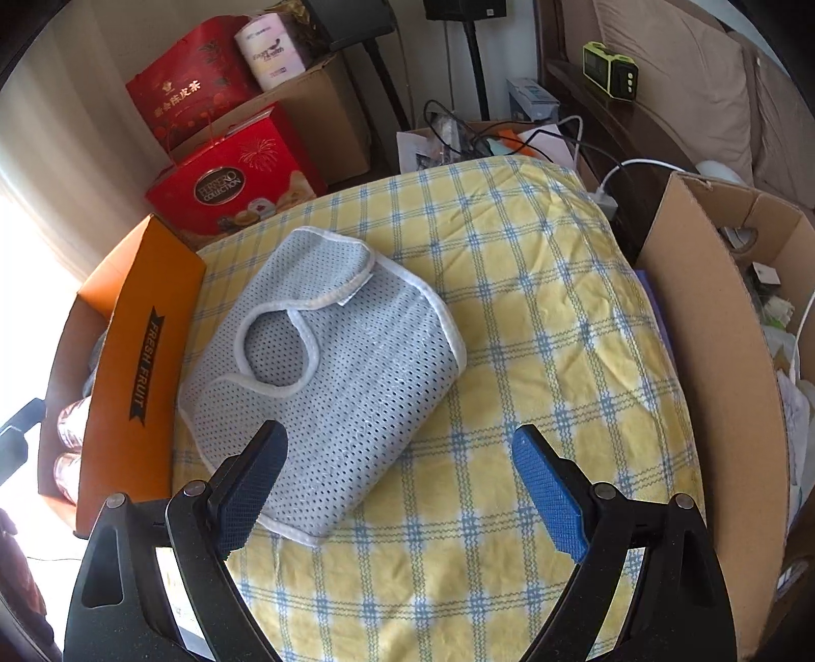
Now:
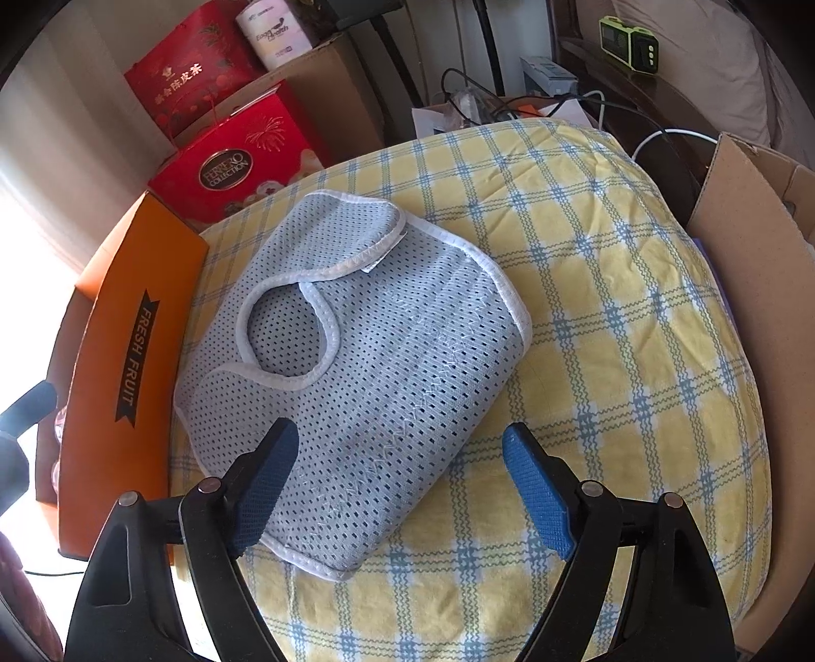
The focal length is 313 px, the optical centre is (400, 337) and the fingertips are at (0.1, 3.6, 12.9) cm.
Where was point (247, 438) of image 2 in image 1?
[244, 435]
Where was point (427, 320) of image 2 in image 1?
[386, 346]
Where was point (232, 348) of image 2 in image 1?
[231, 361]
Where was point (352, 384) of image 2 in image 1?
[327, 393]
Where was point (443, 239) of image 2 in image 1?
[404, 278]
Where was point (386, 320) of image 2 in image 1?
[356, 344]
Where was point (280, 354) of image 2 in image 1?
[271, 367]
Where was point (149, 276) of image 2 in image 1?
[155, 293]
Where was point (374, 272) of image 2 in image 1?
[347, 304]
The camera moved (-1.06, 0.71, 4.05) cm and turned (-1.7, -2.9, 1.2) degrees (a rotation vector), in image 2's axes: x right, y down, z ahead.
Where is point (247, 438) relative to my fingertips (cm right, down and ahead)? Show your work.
Same point in image 1: (244, 435)
Lens distortion: too large to triangulate
Depth ~ 14.3 cm
Right of the camera ~ -7.9 cm
Down from the camera ~ 5.2 cm
From the fingertips = (right, down, depth) - fingertips = (-7.9, 5.2, 14.3) - (0.1, 3.6, 12.9) = (-8.0, 1.6, 1.4) cm
Would the fingertips close on that exact spot? no
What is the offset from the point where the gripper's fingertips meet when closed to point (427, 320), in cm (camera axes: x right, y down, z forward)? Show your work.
Same point in image 1: (386, 346)
Lens distortion: small
With the camera's turn undone = (386, 346) rotated by (1.7, 2.9, -1.2) degrees = (402, 337)
Parallax in x = 402 - 427 = -25 px
Pixels from centre = 402 - 400 = 2 px
Depth = (focal length * move right - pixels from centre * move ahead) / parallax = (313 * (-1.06) - 2 * 4.05) / (-25) = (-331.78 - 8.1) / (-25) = -339.88 / (-25) = 13.6 cm
Right of the camera = (x - centre x) * depth / focal length = (427 - 400) * 13.6 / 313 = 1.2 cm
Down from the camera = (y - centre y) * depth / focal length = (320 - 337) * 13.6 / 313 = -0.7 cm
From the fingertips = (right, down, depth) - fingertips = (1.2, -0.7, 13.6) - (0.1, 3.6, 12.9) = (1.1, -4.3, 0.7) cm
Would the fingertips close on that exact spot? no
